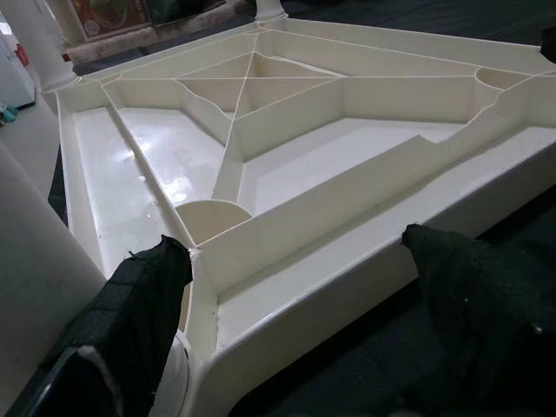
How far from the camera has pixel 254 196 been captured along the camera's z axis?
9.03 inches

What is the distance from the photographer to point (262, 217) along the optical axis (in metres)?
0.150

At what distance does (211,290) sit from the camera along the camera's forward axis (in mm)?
148

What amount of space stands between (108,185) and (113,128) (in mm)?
141

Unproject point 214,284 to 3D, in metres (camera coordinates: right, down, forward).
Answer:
(-0.029, 0.031, 0.152)

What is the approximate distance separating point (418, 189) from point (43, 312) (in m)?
0.162

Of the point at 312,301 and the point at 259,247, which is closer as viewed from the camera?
the point at 312,301

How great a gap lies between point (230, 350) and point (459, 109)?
21.7 centimetres

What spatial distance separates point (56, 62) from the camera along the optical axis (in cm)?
46.1

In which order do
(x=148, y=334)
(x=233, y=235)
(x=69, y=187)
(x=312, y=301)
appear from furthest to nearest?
(x=69, y=187), (x=233, y=235), (x=312, y=301), (x=148, y=334)

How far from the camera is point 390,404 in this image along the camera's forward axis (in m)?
0.121

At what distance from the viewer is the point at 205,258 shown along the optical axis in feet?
0.472

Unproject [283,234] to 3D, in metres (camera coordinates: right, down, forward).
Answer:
(0.001, 0.010, 0.160)

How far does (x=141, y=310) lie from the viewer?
71 millimetres

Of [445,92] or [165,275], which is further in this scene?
[445,92]

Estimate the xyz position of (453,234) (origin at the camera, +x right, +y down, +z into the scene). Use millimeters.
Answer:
(42, 6, 87)

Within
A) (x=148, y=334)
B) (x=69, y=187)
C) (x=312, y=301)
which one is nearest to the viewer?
(x=148, y=334)

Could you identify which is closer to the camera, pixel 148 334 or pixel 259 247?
pixel 148 334

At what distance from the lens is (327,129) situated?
0.930ft

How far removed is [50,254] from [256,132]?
21.1 centimetres

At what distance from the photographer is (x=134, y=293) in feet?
0.228

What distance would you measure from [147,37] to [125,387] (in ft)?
3.601

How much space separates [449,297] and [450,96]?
196 mm
